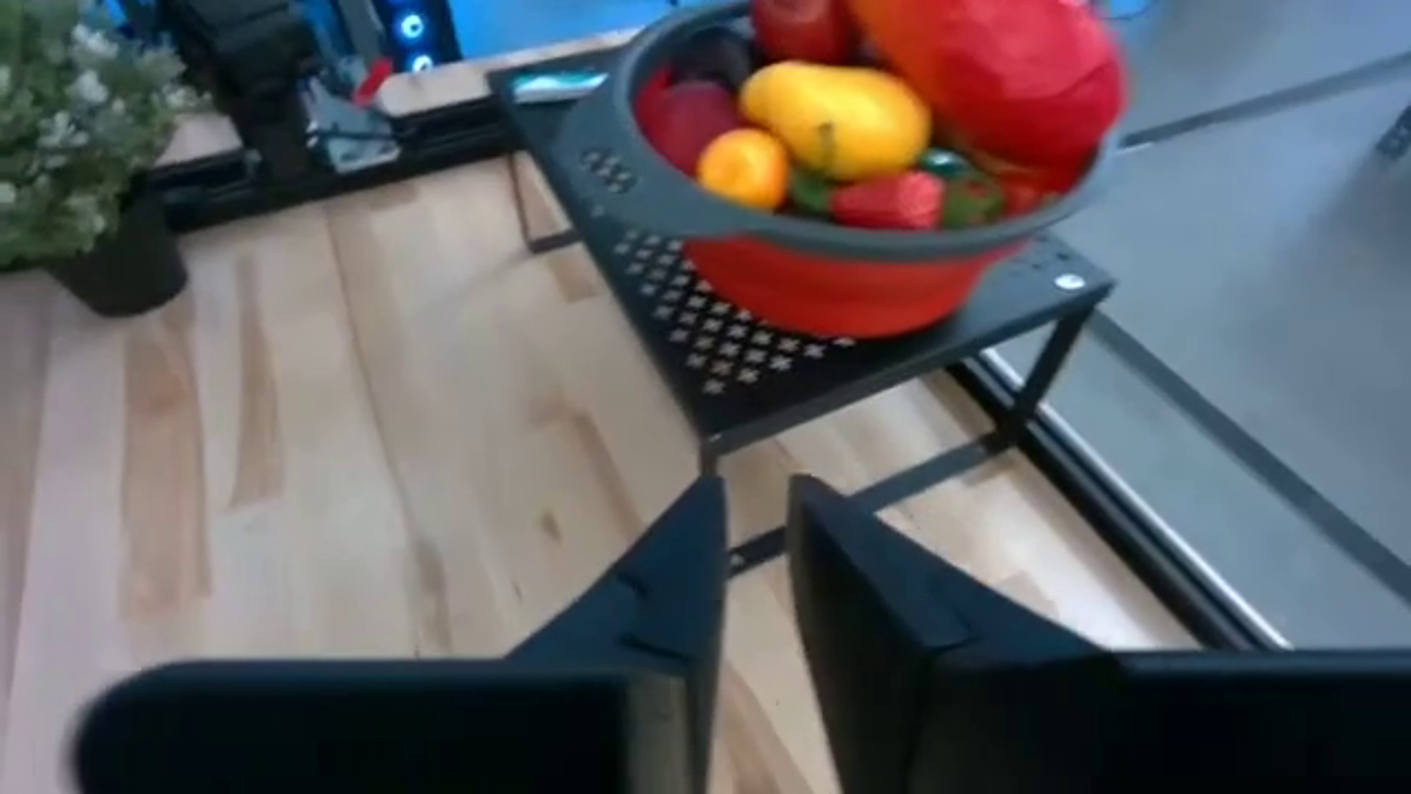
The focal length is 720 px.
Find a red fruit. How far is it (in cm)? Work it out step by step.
Pixel: (821, 34)
Opposite edges: (755, 31), (856, 31)
Size in the image = 856 − 755 = 101 px
True size ≈ 3.9 cm
Depth = focal length × true size ÷ size in the image = 720 × 3.9 ÷ 101 = 27.8 cm
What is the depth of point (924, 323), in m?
0.296
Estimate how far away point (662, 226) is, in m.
0.227
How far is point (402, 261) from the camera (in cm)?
54.0
